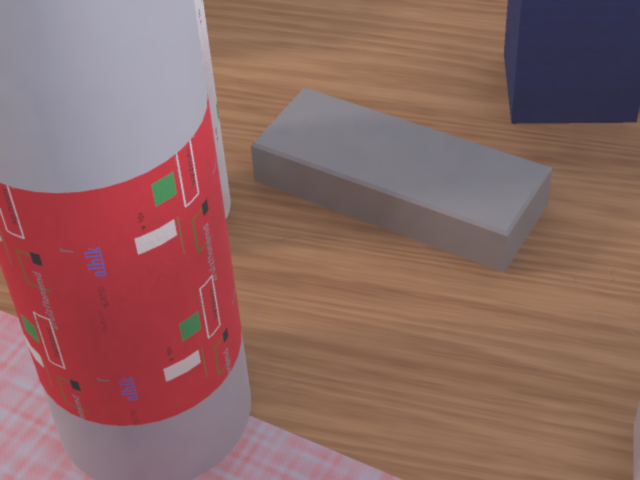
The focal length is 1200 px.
nearer to lens (the block near (403, 177) / the spot at pixel (93, 240)) = The spot at pixel (93, 240).
the spot at pixel (190, 259) camera depth = 378 millimeters.
depth reading for the spot at pixel (77, 211) = 344 millimeters.
the spot at pixel (538, 226) depth estimate = 534 millimeters.
nearest to cam (the spot at pixel (493, 256)|the spot at pixel (226, 128)) = The spot at pixel (493, 256).
